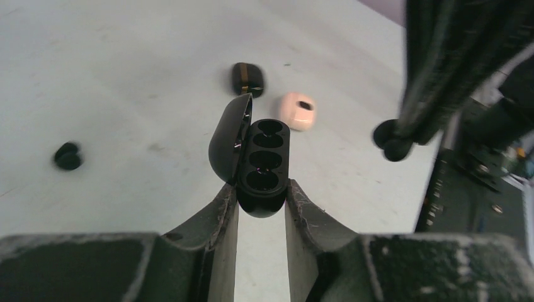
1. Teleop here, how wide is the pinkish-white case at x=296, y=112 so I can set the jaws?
Looks like 0.043 m.
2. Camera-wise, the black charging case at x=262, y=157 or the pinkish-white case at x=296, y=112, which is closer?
The black charging case is closer to the camera.
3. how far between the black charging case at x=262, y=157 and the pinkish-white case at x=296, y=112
About 0.193 m.
